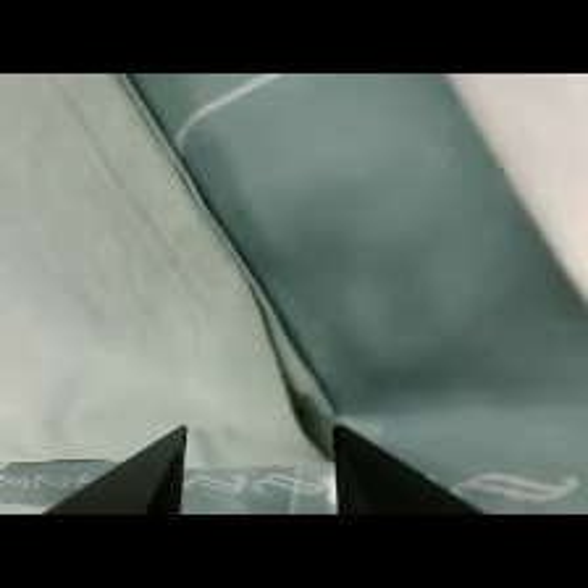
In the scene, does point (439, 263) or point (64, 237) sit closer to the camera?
point (439, 263)

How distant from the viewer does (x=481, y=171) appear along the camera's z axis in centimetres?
12.0

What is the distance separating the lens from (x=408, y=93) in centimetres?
11.7

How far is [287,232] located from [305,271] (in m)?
0.012

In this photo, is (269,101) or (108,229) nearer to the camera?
(269,101)

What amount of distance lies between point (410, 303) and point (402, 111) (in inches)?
1.88

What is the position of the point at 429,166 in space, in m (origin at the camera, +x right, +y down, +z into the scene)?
(0.036, -0.033, 0.124)

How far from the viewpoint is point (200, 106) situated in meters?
0.139

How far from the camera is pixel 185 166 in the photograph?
0.151 metres

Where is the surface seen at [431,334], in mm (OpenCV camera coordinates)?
(44, 2, 152)

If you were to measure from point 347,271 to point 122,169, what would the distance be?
0.217ft

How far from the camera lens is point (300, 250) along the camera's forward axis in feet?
0.501

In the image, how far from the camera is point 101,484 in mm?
146

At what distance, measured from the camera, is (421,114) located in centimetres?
11.8

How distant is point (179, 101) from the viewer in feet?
0.461

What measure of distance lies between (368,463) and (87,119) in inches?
4.60

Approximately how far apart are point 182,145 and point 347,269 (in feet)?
0.167

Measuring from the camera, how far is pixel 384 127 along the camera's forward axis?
123 mm

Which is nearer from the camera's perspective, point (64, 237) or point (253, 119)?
point (253, 119)

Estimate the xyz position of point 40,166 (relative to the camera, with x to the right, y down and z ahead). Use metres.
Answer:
(-0.062, -0.046, 0.173)
